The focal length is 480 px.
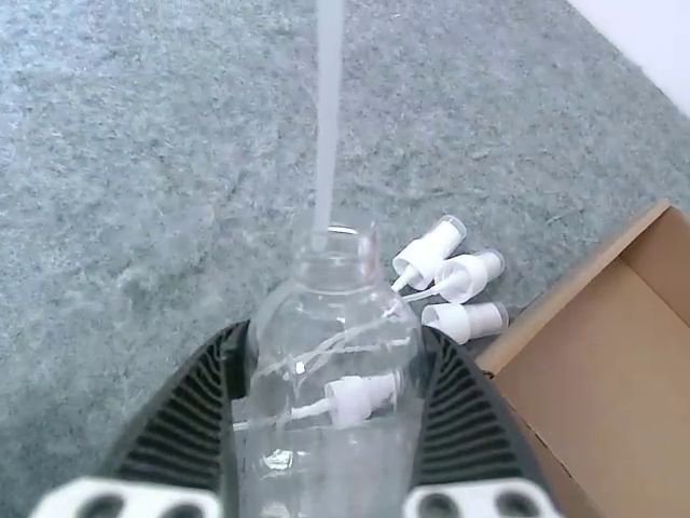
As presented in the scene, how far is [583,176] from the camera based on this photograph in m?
0.321

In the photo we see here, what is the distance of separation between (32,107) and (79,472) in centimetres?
19.2

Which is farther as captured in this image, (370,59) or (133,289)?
(370,59)

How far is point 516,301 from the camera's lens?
0.272 m

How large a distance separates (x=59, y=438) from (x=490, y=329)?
0.204m

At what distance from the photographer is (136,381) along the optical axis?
0.220 metres

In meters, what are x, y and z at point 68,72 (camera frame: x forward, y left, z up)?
(0.278, 0.163, 0.107)

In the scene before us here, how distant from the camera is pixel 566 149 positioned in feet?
1.072

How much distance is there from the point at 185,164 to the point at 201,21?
10.8 cm

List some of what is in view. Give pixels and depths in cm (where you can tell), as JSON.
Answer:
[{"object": "grey desk", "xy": [129, 162], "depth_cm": 26.2}, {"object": "cardboard box", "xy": [609, 372], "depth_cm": 26.6}, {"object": "thin pale tube", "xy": [326, 130], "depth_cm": 29.6}, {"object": "clear bottle", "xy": [313, 324]}]

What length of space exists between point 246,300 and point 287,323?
4.94 inches

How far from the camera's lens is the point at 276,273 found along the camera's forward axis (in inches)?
9.93

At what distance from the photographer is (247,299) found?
9.59 inches

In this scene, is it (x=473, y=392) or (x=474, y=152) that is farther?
(x=474, y=152)

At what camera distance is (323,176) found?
0.924 feet

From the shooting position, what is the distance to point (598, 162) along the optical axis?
329mm

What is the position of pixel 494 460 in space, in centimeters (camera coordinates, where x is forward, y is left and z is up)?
(8.5, -2.4, -3.5)

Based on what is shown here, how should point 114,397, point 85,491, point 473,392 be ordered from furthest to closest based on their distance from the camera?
point 114,397 > point 473,392 > point 85,491
